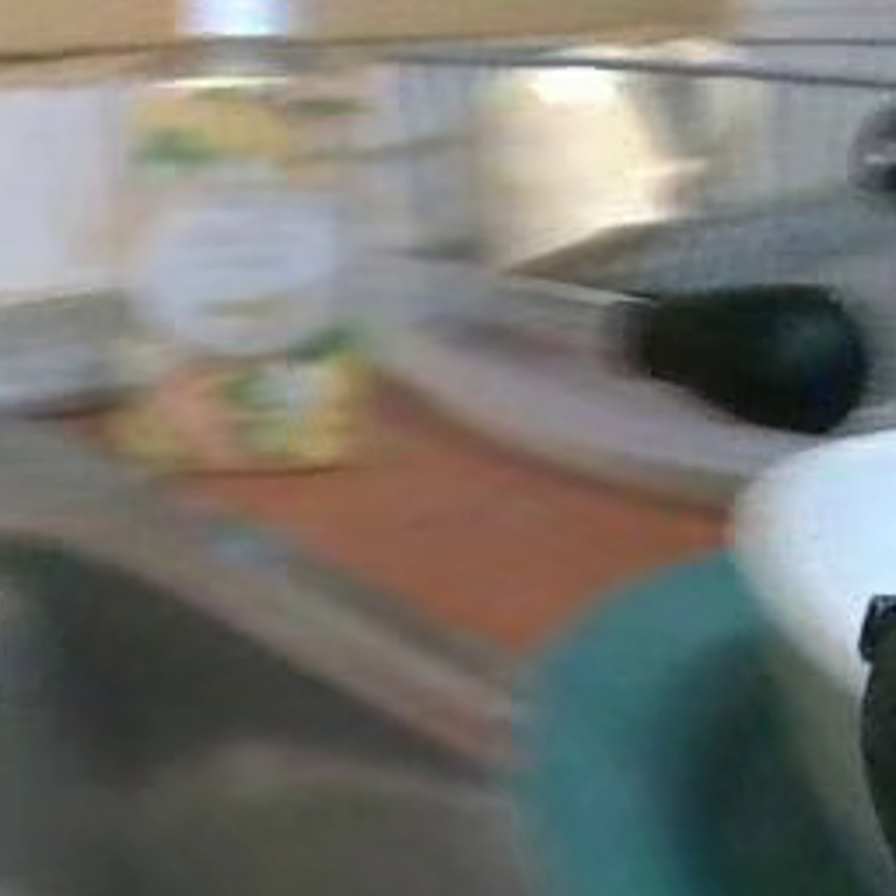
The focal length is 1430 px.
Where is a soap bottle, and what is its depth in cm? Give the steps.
Location: (243, 211)
Endpoints: (127, 155), (351, 155)
Size in pixels = 351 - 127 = 224 px
True size: about 6.7 cm
Distance from the camera = focal length * true size / size in pixels = 1430 * 6.7 / 224 = 42.8 cm
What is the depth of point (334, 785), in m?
0.330
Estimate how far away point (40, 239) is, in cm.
52.7
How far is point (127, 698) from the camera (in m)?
0.387
